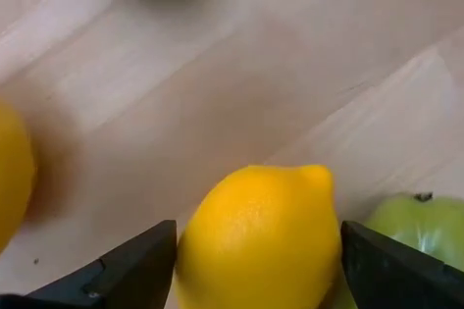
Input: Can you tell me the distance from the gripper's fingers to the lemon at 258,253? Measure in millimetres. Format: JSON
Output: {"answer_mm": 19}
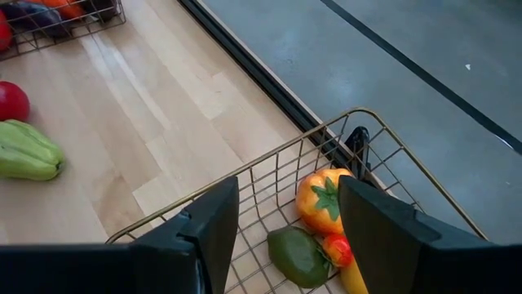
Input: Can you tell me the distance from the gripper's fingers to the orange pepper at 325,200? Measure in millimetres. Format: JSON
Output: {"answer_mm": 200}
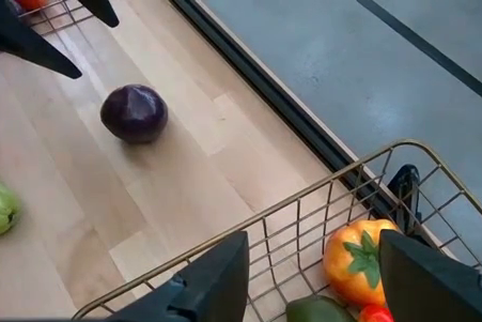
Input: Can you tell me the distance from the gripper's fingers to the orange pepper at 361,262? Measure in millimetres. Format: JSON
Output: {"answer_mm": 200}
